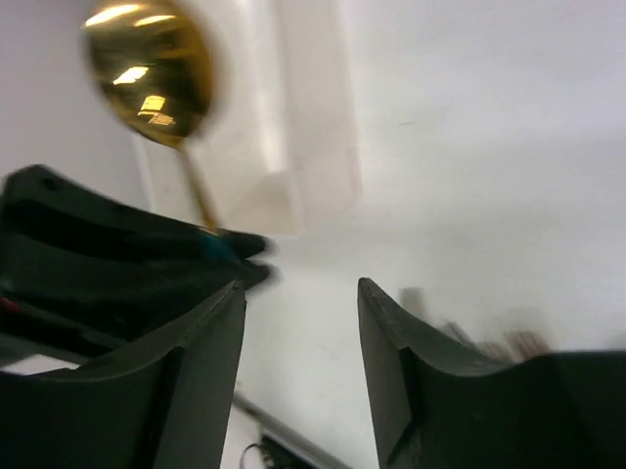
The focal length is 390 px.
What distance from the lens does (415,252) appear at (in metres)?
0.348

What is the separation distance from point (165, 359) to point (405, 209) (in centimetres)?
29.4

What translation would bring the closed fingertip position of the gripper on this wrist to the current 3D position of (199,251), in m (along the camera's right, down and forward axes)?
(-0.055, -0.012, 0.051)

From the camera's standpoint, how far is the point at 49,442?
4.5 cm

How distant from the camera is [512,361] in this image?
1.013ft

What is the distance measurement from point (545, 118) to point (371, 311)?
0.726 feet

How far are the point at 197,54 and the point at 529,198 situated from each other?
23.5cm

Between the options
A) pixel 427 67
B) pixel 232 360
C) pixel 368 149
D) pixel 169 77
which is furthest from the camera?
pixel 368 149

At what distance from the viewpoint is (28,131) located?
566 mm

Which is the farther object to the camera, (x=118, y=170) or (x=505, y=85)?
(x=118, y=170)

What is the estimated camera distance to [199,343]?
8.9 centimetres

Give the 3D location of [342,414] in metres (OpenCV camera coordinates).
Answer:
(0.035, 0.221, 0.478)

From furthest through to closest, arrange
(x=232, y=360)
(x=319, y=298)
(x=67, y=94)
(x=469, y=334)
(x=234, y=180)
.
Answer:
1. (x=67, y=94)
2. (x=319, y=298)
3. (x=234, y=180)
4. (x=469, y=334)
5. (x=232, y=360)

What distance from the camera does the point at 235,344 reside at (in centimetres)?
12.6

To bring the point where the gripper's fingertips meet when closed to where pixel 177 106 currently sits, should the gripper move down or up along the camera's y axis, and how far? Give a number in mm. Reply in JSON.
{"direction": "up", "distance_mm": 90}

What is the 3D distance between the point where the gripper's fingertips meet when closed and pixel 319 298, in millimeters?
311

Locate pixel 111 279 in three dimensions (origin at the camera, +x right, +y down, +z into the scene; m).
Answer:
(-0.091, 0.019, 0.171)

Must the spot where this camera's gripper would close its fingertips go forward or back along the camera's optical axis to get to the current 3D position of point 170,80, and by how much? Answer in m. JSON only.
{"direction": "forward", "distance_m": 0.053}

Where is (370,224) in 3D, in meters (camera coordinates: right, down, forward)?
(0.054, -0.013, 0.376)

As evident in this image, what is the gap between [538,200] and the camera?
0.268 m

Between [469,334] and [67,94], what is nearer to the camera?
[469,334]

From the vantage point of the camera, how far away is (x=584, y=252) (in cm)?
25.6

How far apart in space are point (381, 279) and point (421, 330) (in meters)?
0.295

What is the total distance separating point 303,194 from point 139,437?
0.807ft

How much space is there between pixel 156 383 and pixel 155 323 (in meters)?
0.140

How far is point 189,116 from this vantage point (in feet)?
0.698
